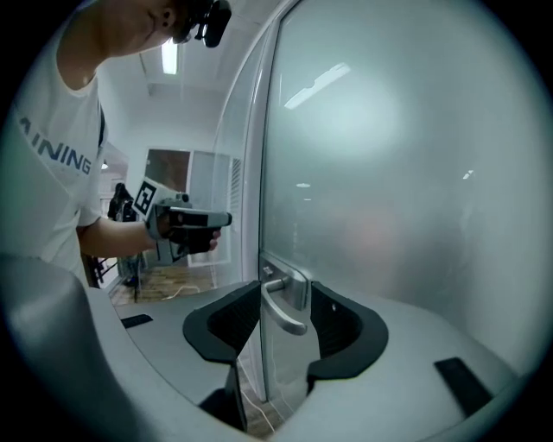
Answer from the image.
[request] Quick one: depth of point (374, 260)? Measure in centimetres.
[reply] 10.9
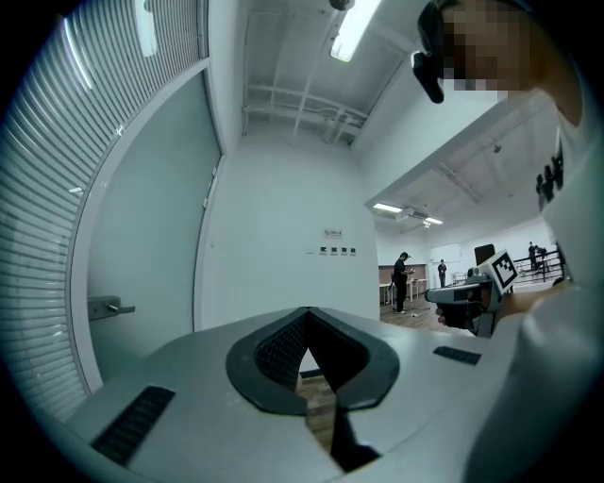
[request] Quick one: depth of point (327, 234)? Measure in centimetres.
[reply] 156.0
